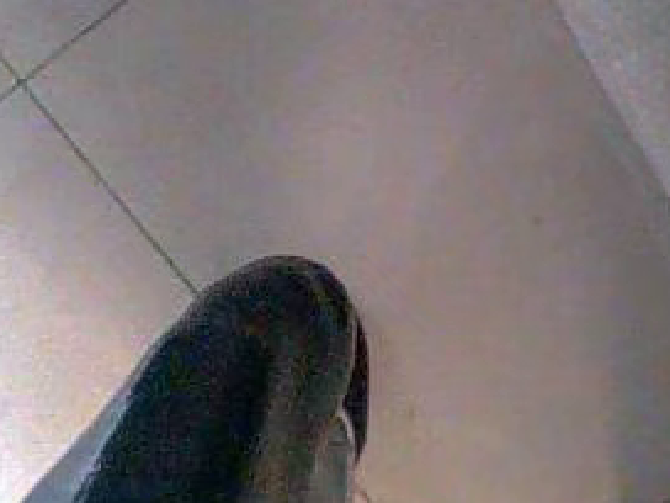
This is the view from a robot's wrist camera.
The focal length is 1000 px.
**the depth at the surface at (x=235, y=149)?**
Maybe 0.647 metres.

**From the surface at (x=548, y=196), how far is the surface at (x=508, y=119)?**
0.056 metres or so.

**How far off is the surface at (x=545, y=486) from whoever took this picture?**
About 0.653 metres from the camera.

